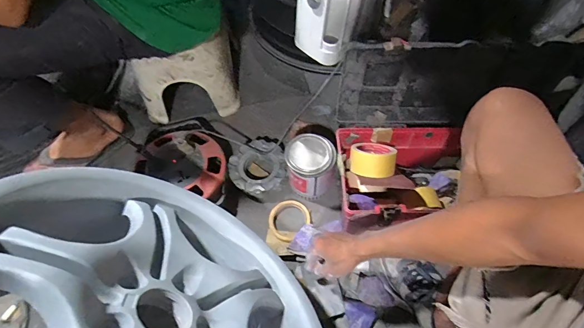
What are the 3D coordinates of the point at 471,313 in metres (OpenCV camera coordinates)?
(0.262, 0.218, 0.491)

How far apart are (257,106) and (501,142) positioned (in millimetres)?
628

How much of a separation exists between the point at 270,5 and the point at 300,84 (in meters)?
0.217

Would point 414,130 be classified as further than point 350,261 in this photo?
Yes

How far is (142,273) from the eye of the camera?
1.523 ft

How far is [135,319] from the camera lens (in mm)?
399

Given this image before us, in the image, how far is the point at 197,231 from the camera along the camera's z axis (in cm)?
61.9

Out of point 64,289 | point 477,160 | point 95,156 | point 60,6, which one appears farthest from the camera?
point 95,156

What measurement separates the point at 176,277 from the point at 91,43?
41.6 centimetres

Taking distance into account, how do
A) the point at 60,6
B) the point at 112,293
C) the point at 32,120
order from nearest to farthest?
the point at 112,293, the point at 60,6, the point at 32,120

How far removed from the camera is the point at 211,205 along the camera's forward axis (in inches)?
24.56

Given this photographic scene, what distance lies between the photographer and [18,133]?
646 millimetres

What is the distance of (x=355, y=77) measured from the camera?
25.67 inches

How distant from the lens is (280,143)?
35.22 inches

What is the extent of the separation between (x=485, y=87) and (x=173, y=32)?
601 mm

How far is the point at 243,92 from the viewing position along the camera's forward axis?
95.9 centimetres

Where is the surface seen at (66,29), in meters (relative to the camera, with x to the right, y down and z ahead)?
(-0.352, -0.212, 0.572)

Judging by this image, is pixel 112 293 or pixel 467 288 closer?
pixel 112 293

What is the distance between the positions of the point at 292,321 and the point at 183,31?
55.1 centimetres

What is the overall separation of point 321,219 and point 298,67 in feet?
1.473

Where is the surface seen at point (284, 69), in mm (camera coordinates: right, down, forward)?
(-19, -269, 996)

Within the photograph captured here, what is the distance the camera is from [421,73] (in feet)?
2.056
